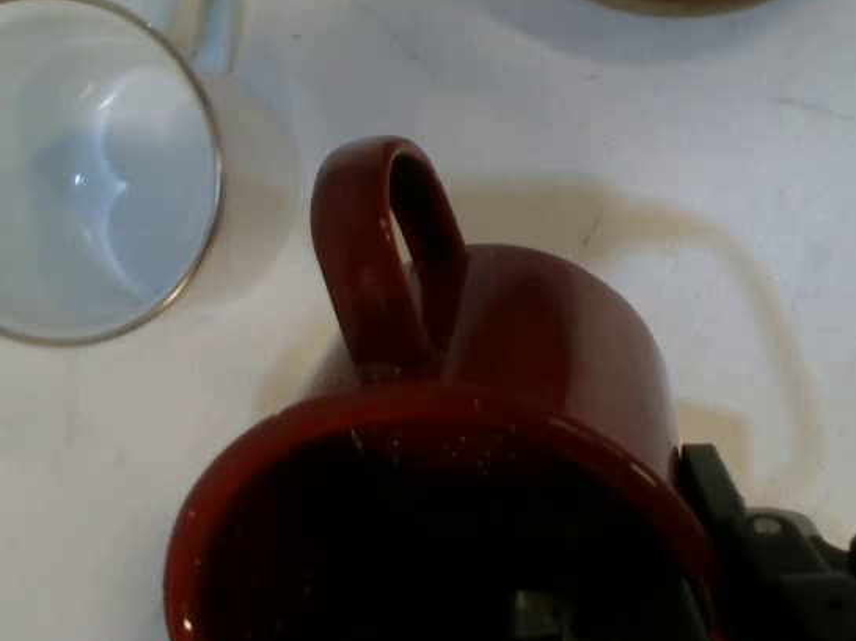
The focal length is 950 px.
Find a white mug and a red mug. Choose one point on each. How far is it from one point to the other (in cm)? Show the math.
White mug: pixel (96, 162), depth ~ 31.7 cm
Red mug: pixel (519, 415), depth ~ 12.3 cm
Gap in the image plane ~ 15.2 cm
Depth gap = 31.7 - 12.3 = 19.4 cm
Straight-line distance = sqrt(gap in the image plane**2 + depth gap**2) = sqrt(15.2**2 + 19.4**2) = 24.6 cm
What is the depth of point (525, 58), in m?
0.303
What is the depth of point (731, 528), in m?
0.137
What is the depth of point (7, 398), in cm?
33.1
